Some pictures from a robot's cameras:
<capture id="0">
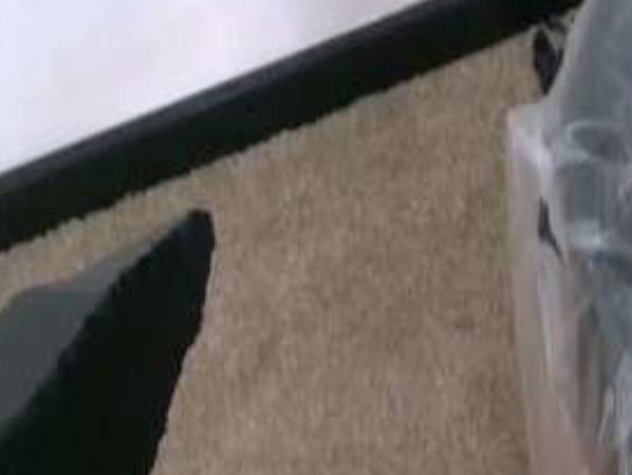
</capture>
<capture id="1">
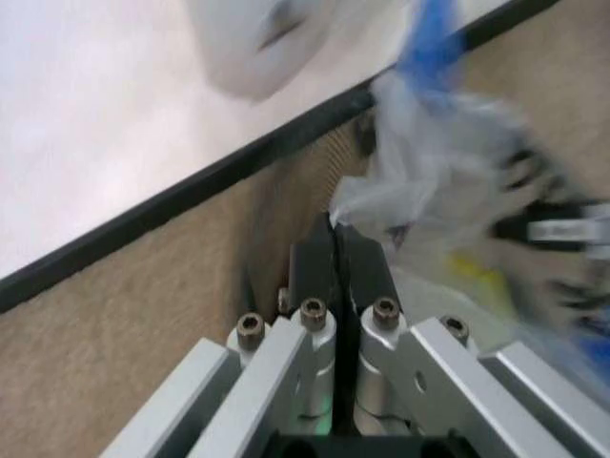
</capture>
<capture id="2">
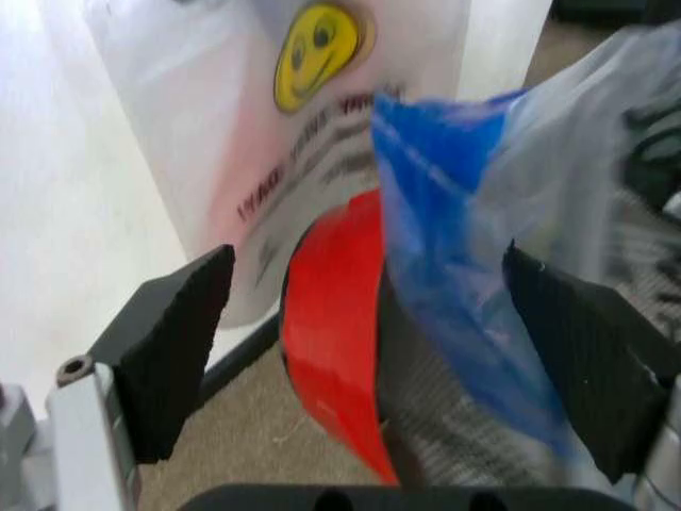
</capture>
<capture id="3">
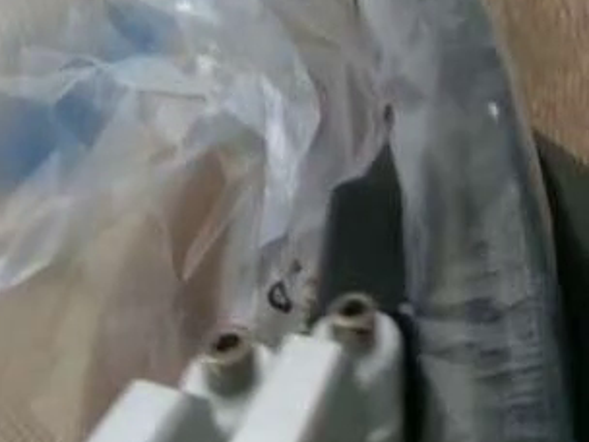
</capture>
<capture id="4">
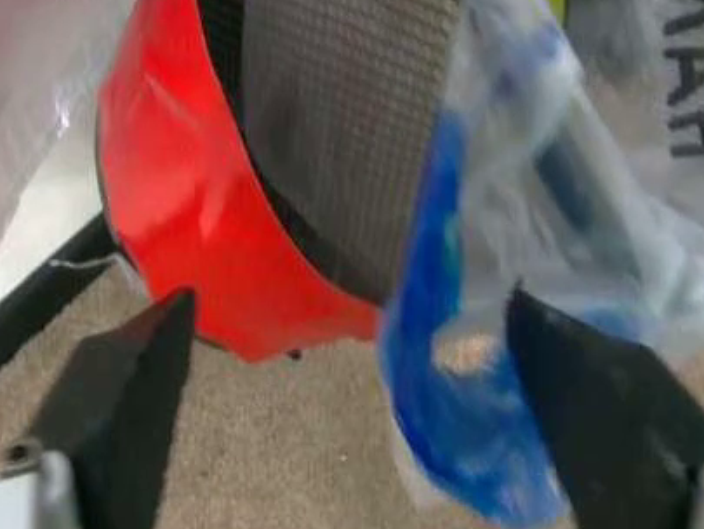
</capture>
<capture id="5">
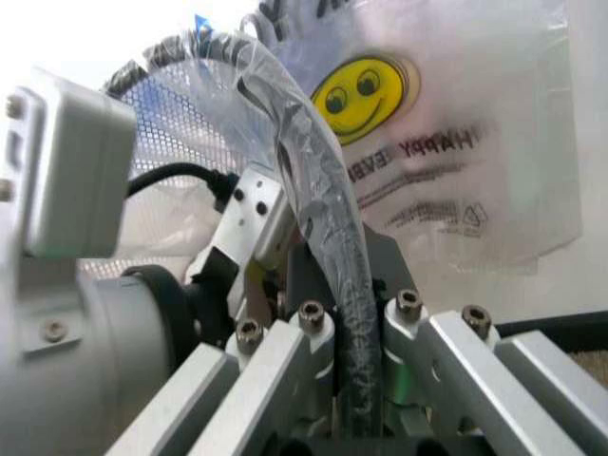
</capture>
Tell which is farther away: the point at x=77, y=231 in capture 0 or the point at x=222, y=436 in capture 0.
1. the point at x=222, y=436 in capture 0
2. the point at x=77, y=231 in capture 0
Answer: 2.
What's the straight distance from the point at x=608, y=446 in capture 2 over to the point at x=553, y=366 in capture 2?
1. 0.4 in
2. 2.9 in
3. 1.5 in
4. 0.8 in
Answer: 4.
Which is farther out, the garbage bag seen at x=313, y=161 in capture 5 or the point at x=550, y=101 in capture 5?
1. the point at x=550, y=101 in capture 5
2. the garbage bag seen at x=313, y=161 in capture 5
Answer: 1.
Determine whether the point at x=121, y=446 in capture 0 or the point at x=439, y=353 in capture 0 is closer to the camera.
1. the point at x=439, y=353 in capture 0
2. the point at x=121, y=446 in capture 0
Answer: 2.
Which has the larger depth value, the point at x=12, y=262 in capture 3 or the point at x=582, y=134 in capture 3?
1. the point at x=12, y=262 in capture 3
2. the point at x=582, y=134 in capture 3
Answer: 2.
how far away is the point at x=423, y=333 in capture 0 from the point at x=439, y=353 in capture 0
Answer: 0.6 in.
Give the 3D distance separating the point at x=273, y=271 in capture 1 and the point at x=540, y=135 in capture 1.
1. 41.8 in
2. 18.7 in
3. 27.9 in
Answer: 2.
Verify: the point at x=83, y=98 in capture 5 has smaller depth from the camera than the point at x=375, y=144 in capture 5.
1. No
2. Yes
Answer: 2.
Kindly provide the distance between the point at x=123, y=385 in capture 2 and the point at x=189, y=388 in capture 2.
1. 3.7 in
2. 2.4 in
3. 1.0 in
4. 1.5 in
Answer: 3.
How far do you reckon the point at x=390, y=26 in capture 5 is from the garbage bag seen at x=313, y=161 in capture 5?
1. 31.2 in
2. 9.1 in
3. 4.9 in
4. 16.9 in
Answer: 2.
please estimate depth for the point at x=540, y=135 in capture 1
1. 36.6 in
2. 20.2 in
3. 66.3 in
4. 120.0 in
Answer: 2.
